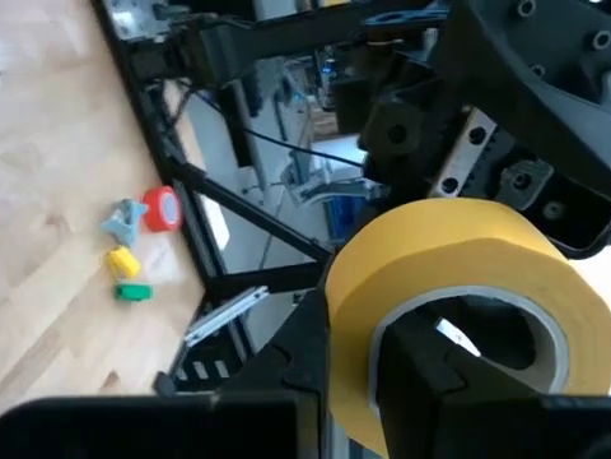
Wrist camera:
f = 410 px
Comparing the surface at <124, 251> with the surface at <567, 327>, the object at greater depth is the surface at <124, 251>.
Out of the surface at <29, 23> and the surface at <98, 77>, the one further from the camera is the surface at <98, 77>.
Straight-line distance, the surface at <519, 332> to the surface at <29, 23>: 48.2 cm.
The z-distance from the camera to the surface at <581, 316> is 8.8 cm.
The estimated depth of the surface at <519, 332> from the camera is 10.3 cm.
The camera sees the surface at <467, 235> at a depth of 8.3 cm.
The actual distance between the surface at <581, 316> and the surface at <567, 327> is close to 0.4 cm.
